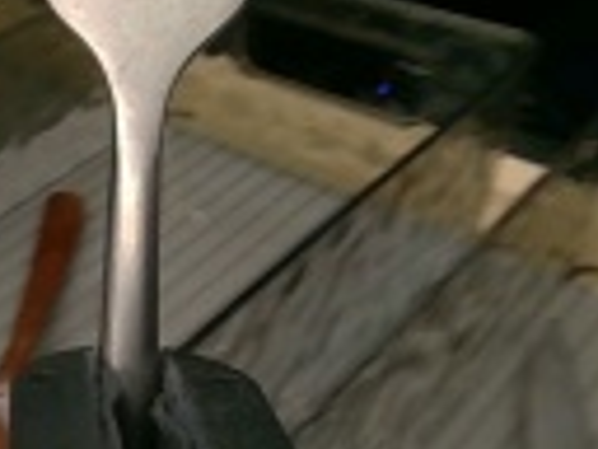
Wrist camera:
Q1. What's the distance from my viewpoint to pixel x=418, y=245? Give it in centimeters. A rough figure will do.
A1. I'd estimate 35 cm.

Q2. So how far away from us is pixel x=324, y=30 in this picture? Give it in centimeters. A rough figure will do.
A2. Pixel x=324, y=30 sits about 41 cm away.

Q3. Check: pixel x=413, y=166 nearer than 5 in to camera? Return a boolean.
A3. False

